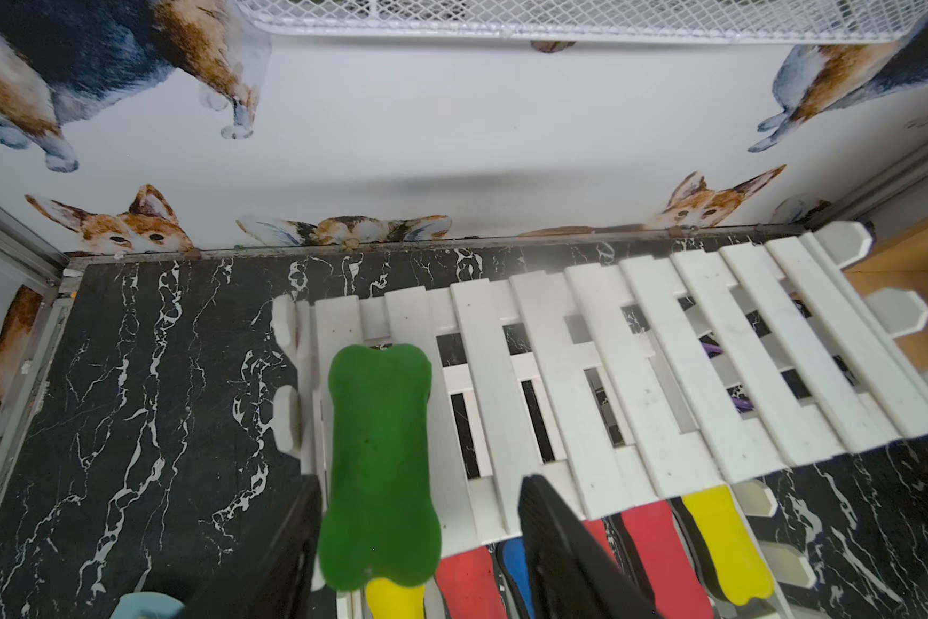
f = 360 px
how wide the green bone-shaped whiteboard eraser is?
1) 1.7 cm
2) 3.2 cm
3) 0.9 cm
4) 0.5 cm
2
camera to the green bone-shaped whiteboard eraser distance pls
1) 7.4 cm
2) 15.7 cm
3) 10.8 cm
3
